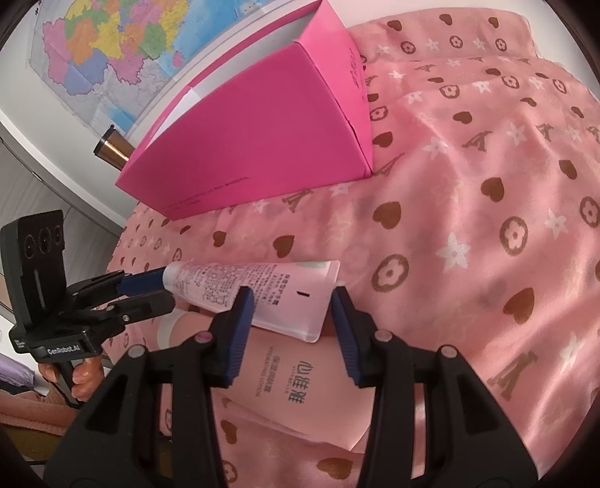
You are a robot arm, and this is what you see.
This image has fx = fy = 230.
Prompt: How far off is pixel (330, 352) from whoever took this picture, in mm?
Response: 98 millimetres.

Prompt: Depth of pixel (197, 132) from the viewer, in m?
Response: 0.141 metres.

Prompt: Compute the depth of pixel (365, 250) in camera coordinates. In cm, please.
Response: 12.9 centimetres.

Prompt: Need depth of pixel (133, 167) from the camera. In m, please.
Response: 0.192 metres.

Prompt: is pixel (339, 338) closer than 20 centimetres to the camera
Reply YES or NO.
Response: YES.

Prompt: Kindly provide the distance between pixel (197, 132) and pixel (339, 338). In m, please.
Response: 0.154 metres.

